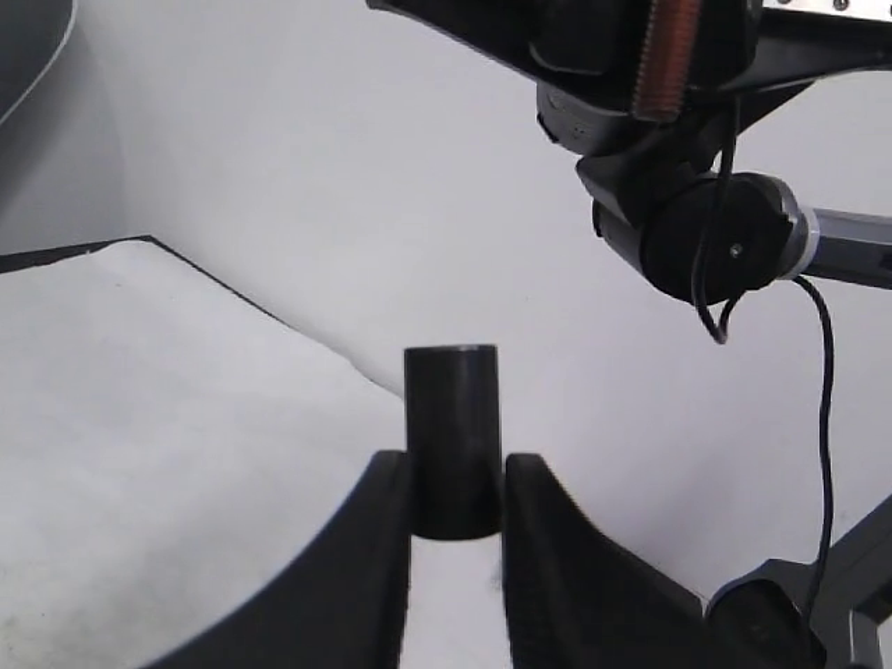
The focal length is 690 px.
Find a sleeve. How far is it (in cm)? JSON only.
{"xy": [452, 418], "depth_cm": 11.3}
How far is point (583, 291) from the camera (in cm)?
72.1
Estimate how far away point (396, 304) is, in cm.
78.6
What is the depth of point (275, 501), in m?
0.54
